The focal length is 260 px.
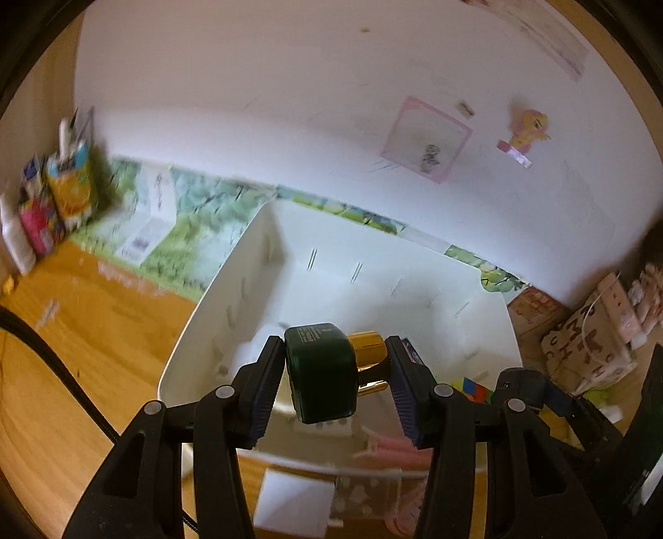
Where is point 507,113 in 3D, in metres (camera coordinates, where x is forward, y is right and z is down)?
(0.168, 0.175, -0.163)

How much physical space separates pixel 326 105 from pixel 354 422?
0.996 ft

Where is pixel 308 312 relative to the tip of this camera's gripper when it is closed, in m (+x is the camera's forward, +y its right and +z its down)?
(0.166, -0.027, 0.007)

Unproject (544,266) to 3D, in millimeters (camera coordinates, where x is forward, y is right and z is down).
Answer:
(279, 312, -16)

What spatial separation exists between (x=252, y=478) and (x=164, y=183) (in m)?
0.372

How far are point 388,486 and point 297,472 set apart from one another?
0.310 feet

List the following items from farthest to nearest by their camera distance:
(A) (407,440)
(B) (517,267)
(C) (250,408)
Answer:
(B) (517,267), (A) (407,440), (C) (250,408)

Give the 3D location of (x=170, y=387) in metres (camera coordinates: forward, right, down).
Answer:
(0.129, -0.105, 0.072)

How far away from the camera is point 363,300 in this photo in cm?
33.3

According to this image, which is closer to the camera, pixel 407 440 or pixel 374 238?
pixel 407 440

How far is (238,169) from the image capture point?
0.265m

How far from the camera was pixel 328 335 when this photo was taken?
10.4 centimetres

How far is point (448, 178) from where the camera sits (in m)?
0.236

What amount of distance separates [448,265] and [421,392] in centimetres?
26.4

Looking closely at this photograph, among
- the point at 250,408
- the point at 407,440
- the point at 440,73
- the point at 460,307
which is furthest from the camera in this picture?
the point at 460,307

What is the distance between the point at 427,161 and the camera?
230mm

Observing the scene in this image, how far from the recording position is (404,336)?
312 mm

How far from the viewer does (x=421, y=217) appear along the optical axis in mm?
275

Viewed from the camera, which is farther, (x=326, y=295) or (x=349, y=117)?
(x=326, y=295)

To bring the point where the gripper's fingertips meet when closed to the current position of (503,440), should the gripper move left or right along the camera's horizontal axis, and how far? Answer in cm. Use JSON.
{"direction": "right", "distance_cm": 5.3}

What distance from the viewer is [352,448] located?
198 millimetres

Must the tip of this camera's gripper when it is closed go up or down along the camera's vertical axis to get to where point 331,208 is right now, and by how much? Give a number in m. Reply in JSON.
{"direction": "up", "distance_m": 0.114}

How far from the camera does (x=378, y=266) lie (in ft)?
1.062

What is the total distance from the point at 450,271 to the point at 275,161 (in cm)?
25.5

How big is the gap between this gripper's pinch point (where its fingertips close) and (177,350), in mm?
103

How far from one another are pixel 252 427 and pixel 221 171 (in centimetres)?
28.8
